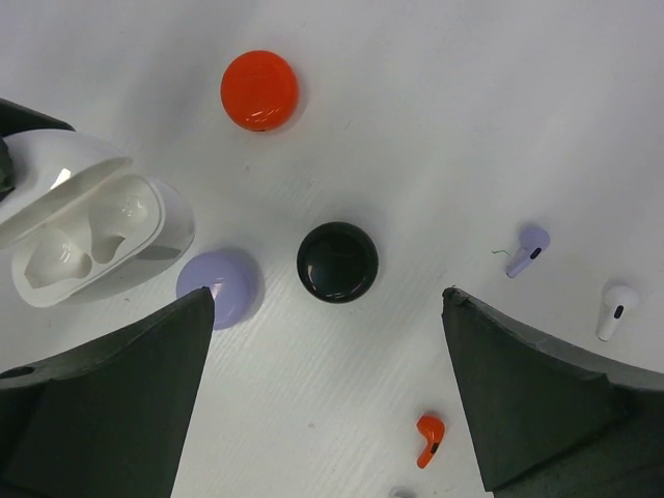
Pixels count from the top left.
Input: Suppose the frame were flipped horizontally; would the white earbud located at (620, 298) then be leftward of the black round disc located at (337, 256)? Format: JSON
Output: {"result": "yes"}
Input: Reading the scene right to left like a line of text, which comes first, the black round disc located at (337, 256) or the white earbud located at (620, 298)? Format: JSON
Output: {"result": "the white earbud"}
